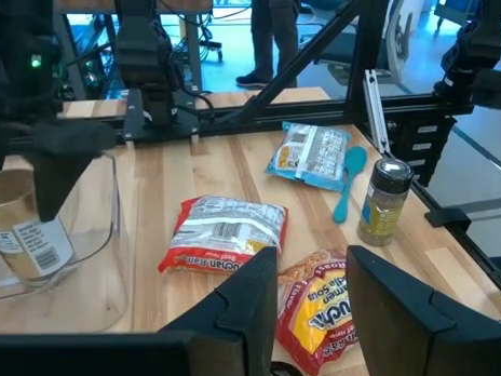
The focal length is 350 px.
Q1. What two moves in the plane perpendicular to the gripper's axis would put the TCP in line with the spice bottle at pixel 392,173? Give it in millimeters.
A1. Aligning the claw with the spice bottle at pixel 392,173 in the tool frame takes 106 millimeters to the right and 50 millimeters down.

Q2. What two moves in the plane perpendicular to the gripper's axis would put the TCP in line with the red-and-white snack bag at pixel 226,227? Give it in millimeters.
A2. The in-plane displacement from the gripper axis to the red-and-white snack bag at pixel 226,227 amounts to 77 millimeters to the left and 109 millimeters down.

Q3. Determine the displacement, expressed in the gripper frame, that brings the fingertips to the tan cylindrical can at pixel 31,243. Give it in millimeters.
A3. In the gripper frame, the offset from the fingertips to the tan cylindrical can at pixel 31,243 is 251 millimeters to the left, 97 millimeters down and 196 millimeters forward.

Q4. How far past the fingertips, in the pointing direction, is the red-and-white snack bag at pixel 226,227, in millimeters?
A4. Estimated 259 millimeters.

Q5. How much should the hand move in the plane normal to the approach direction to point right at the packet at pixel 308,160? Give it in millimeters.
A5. The alignment correction needed for the packet at pixel 308,160 in the tool frame is 22 millimeters to the right and 69 millimeters down.

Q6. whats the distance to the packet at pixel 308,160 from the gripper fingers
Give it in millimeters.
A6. About 415 millimeters straight-line.

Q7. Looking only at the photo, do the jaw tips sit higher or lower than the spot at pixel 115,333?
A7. In the photo, the jaw tips appear higher than the spot at pixel 115,333.

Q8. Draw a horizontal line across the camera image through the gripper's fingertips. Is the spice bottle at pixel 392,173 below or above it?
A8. The spice bottle at pixel 392,173 appears above the gripper's fingertips in the camera image.

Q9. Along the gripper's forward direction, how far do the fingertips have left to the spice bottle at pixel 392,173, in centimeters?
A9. About 27.2 centimeters, forward only.

